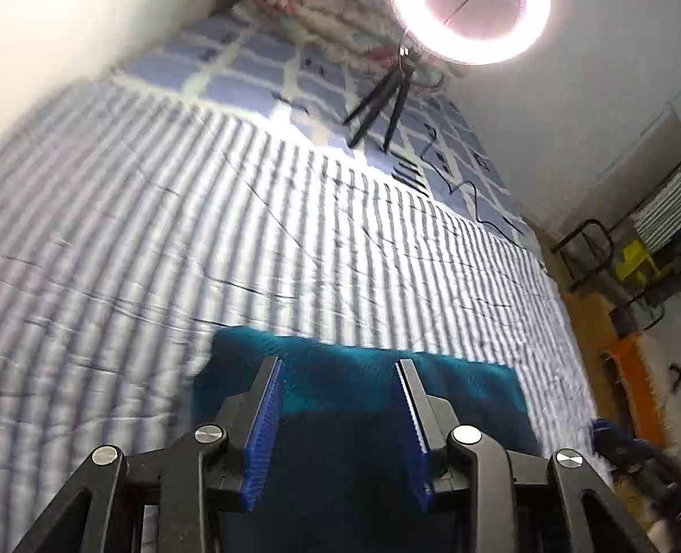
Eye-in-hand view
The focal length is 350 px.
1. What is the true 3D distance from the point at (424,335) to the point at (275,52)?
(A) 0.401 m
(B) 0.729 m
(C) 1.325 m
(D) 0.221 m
B
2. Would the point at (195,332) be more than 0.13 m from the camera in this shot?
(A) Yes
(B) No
A
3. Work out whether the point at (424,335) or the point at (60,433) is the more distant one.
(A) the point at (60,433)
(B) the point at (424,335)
B
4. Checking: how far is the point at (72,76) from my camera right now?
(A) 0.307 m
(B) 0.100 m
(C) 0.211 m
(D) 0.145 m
A
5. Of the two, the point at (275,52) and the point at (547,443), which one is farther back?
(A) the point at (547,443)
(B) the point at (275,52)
B
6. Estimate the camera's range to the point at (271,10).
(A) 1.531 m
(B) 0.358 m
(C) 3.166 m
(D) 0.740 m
D
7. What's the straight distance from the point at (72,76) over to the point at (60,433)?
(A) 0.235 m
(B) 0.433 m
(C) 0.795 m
B
